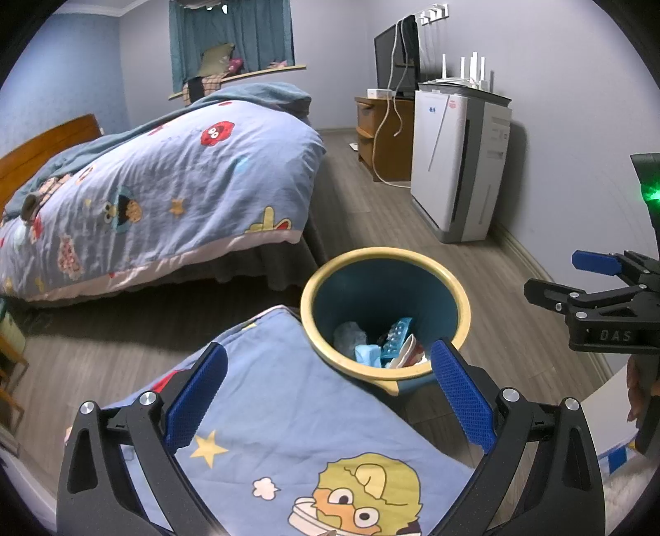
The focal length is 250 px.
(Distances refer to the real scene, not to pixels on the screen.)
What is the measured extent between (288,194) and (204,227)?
184mm

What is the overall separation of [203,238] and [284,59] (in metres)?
2.97

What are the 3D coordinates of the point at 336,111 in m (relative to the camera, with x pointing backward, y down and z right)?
(-2.516, -1.859, 0.075)

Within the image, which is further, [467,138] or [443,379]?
[467,138]

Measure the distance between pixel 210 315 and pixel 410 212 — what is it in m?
0.94

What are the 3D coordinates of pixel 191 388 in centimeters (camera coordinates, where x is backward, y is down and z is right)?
(-7.5, 4.2, -5.0)

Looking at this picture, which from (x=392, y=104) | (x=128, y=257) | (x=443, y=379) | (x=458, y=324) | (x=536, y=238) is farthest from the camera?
(x=392, y=104)

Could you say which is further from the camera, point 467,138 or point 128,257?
point 467,138

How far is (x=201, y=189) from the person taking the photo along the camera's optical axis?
1.421ft

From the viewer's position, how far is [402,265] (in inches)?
18.33

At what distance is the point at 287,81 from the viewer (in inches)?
87.51

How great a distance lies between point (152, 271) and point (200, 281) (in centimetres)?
32.6

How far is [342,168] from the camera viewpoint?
1.65 metres

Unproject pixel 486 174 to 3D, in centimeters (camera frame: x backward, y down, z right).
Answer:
(-73.8, -35.2, 56.5)

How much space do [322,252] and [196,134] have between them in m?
0.42

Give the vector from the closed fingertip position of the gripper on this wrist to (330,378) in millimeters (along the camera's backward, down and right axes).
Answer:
(-180, 103, 1)

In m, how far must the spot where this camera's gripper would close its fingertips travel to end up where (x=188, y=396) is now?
0.08

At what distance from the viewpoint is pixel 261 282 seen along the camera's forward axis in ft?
2.65

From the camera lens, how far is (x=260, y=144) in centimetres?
39.7

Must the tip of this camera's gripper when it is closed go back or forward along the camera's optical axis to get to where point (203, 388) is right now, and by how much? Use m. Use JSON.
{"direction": "back", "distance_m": 0.047}

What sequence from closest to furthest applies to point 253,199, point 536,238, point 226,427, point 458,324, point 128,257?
point 226,427
point 458,324
point 253,199
point 128,257
point 536,238

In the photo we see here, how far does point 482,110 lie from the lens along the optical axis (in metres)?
0.58

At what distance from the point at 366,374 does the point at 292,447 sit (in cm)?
12.7

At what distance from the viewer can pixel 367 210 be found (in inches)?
45.58

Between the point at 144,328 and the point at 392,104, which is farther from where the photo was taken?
the point at 392,104

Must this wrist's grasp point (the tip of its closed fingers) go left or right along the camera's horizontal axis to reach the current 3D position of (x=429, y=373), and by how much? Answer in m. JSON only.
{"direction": "right", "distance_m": 0.124}

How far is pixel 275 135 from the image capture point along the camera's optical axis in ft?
1.33
